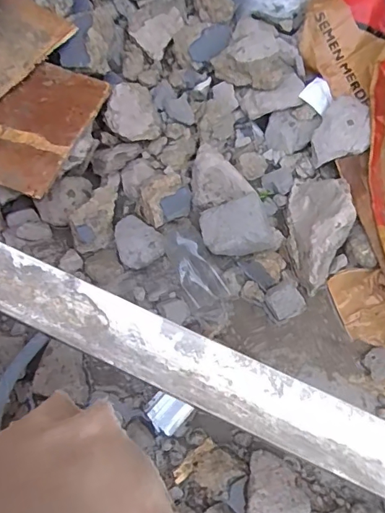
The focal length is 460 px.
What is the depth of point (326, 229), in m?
0.668
